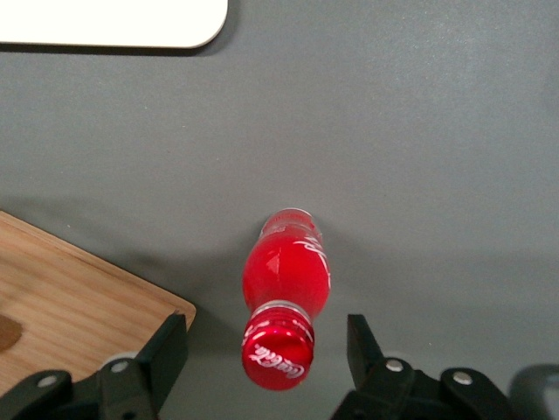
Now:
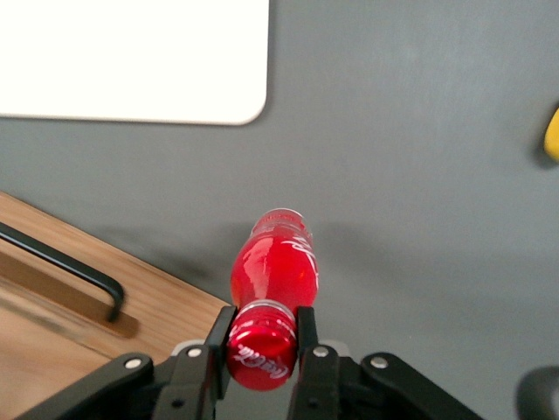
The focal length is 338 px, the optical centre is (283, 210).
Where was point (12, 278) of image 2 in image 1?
out of view
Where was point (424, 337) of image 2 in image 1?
[451, 343]
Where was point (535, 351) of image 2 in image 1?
out of view
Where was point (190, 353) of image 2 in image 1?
on the gripper
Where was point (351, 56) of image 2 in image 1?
out of view
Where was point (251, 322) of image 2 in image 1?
moved
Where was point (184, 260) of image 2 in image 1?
[126, 242]
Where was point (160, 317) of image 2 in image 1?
[68, 319]
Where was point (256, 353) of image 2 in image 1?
moved
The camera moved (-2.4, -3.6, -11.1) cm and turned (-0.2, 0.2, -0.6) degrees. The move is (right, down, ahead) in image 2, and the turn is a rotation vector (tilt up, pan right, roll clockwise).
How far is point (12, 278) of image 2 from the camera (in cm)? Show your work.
In image 1: out of view, so can't triangulate
Estimated depth ≈ 28.9 cm
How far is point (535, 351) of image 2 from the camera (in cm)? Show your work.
In image 1: out of view, so can't triangulate
Estimated depth ≈ 43.6 cm
